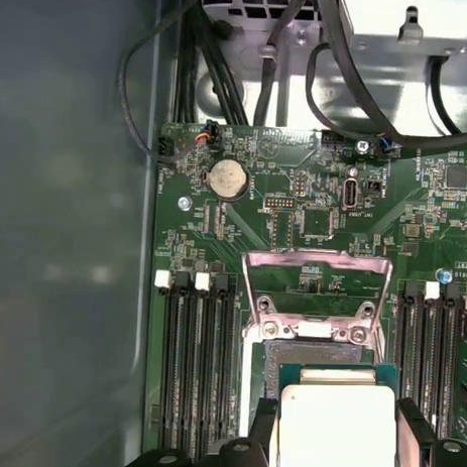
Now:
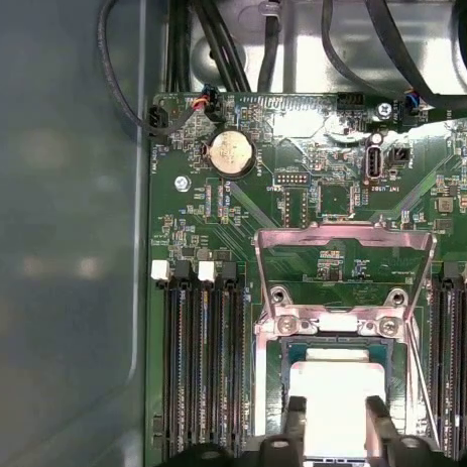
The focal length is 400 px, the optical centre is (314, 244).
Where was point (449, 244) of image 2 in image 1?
[414, 265]
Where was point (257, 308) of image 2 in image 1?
[246, 313]
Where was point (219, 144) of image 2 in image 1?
[217, 171]
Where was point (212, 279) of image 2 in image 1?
[207, 289]
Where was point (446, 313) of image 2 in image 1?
[409, 324]
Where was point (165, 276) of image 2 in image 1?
[167, 284]
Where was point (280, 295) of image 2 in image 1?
[266, 303]
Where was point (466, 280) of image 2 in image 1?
[425, 298]
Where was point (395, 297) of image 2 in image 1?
[366, 309]
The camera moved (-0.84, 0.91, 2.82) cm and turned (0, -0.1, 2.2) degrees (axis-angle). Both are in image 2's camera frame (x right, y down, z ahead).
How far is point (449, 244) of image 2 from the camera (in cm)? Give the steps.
In image 1: (414, 265)
Lens distortion: small
Without the rotation = (414, 265) rotated by (0, 0.1, -2.2) degrees = (415, 261)
Disparity in x = 415 − 449 = -34 px
Pixels from centre = 415 − 314 = 101 px
Depth = (focal length × move right − pixels from centre × move ahead) / disparity = (400 × (-0.84) − 101 × 2.82) / (-34) = (-336 − 284.82) / (-34) = -620.82 / (-34) = 18.3 cm
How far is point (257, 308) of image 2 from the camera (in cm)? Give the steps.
In image 1: (246, 313)
Lens distortion: small
Without the rotation = (246, 313) rotated by (0, 0.1, -2.2) degrees = (249, 316)
Disparity in x = 249 − 257 = -8 px, too small to triangulate
Depth ≈ 18.7 cm
